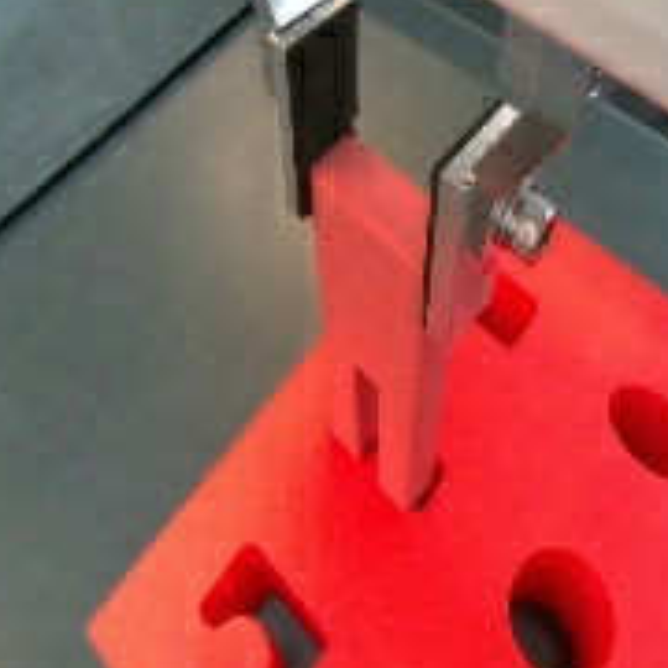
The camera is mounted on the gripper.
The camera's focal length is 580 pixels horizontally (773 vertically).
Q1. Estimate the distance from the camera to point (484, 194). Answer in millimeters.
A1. ~105mm

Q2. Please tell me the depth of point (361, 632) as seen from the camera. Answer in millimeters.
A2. ~193mm

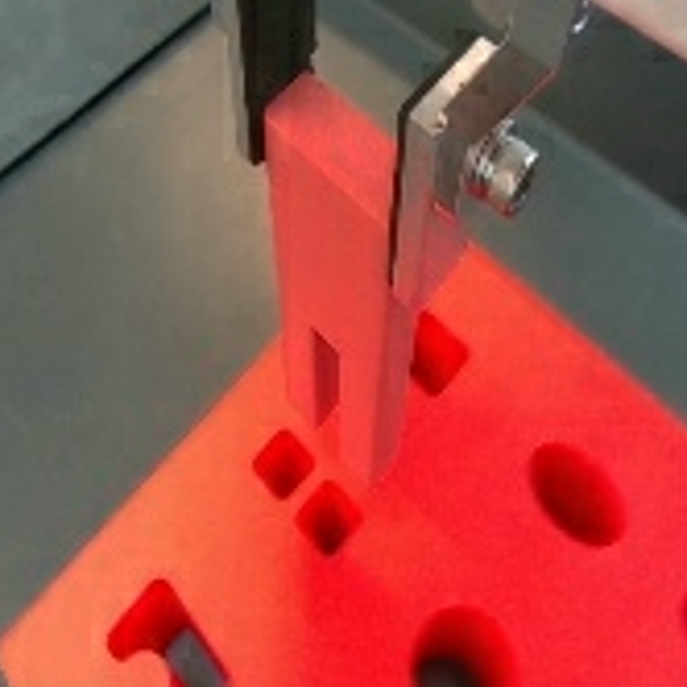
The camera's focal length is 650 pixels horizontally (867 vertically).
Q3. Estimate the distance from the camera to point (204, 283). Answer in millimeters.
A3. ~354mm

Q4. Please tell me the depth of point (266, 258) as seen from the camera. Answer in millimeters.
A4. ~361mm

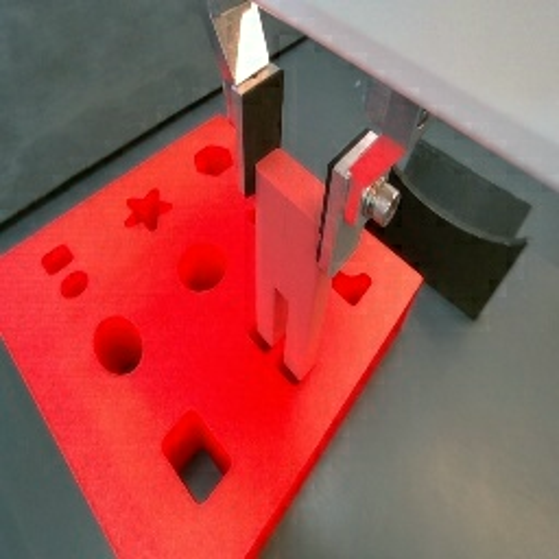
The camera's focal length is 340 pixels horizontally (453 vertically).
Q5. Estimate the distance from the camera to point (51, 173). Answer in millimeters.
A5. ~337mm

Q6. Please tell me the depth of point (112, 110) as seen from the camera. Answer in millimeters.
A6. ~371mm

